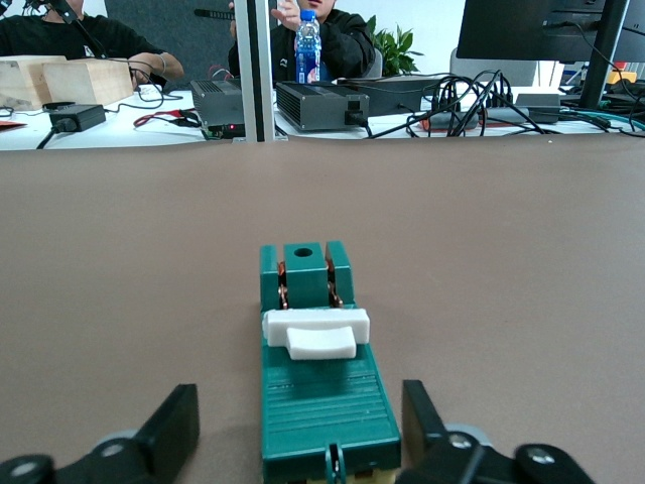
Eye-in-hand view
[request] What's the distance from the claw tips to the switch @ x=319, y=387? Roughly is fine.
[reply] 0.04m
